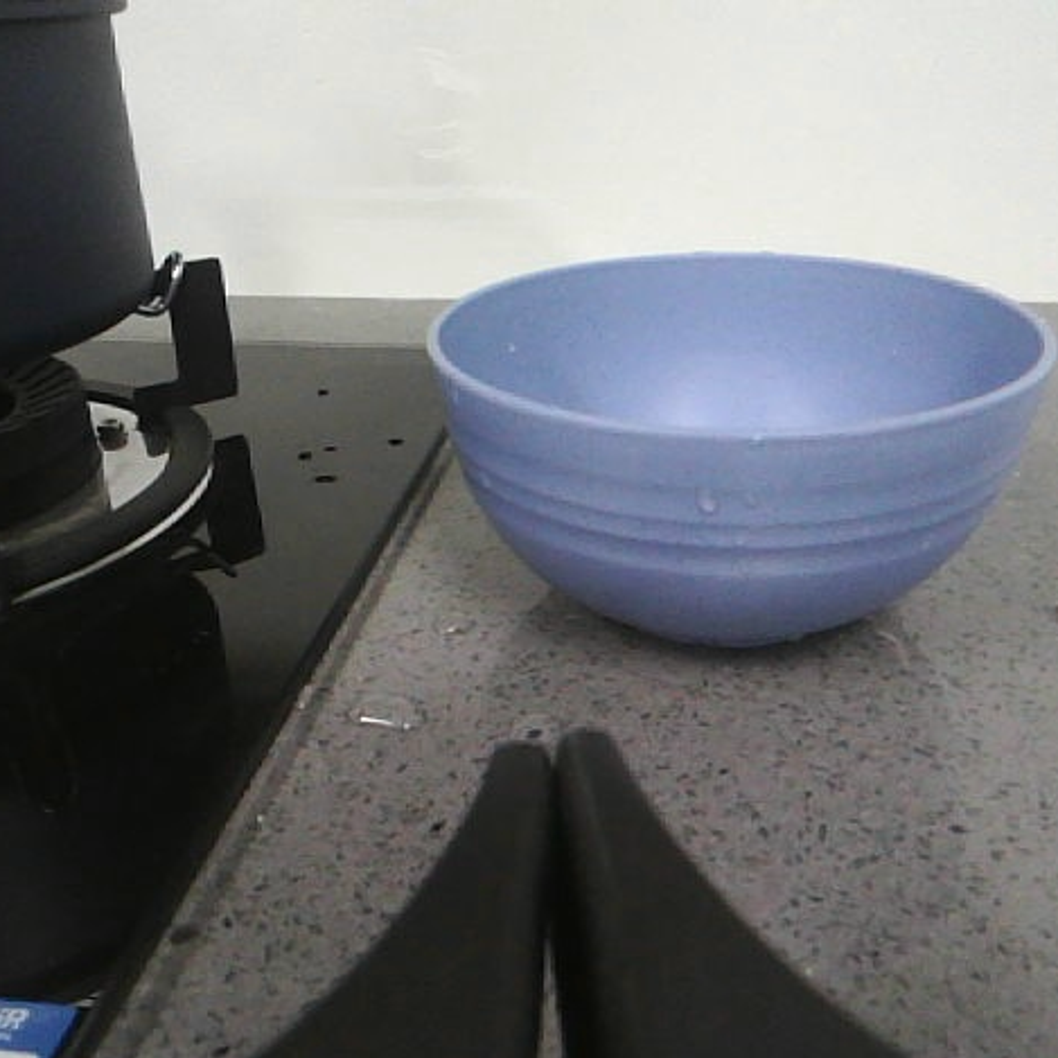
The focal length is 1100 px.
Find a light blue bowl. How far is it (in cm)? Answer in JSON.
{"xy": [734, 450], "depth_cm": 20.9}
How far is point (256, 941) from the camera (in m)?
0.20
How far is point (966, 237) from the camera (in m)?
0.57
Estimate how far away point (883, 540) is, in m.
0.23
